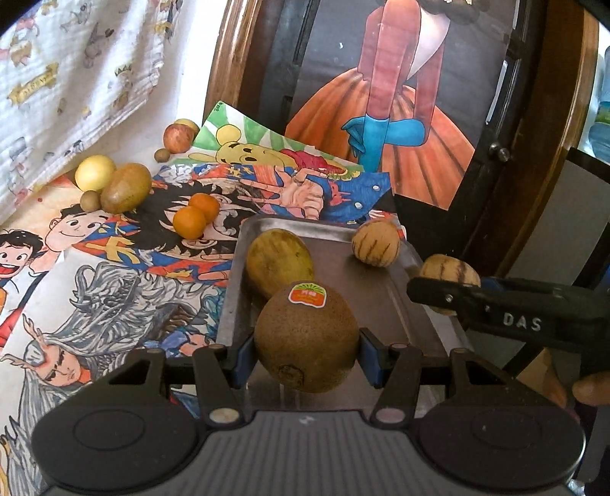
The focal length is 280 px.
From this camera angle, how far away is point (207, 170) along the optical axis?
0.403 meters

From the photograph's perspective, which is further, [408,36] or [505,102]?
[505,102]

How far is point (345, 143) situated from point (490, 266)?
0.608 metres

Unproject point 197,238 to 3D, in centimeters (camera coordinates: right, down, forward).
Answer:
(-11.3, -2.7, 27.6)

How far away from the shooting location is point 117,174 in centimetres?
25.9

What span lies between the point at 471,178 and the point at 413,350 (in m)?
0.946

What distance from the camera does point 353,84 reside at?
26.76 inches

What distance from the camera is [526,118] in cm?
63.1

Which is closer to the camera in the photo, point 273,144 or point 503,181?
point 273,144

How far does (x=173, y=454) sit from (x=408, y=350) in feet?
0.279

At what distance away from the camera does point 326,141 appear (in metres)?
0.785

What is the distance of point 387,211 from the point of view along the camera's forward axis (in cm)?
40.2

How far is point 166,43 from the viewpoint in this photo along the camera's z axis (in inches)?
14.48

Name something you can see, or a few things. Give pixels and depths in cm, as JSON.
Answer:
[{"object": "yellow round fruit", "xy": [94, 172], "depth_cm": 27.3}, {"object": "striped melon-like fruit", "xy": [376, 243], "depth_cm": 28.0}, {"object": "tabletop", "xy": [126, 308], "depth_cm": 17.7}, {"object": "reddish fruit", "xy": [177, 138], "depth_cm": 45.8}, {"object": "small brown ball", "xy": [90, 199], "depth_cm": 25.5}, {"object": "metal tray", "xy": [384, 301], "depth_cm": 26.1}]

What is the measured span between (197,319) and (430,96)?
85.3 centimetres

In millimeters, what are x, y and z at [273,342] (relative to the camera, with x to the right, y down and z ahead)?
(-15, 35, 122)

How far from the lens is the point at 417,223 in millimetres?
929

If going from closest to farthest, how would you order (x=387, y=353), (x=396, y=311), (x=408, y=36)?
(x=387, y=353)
(x=396, y=311)
(x=408, y=36)
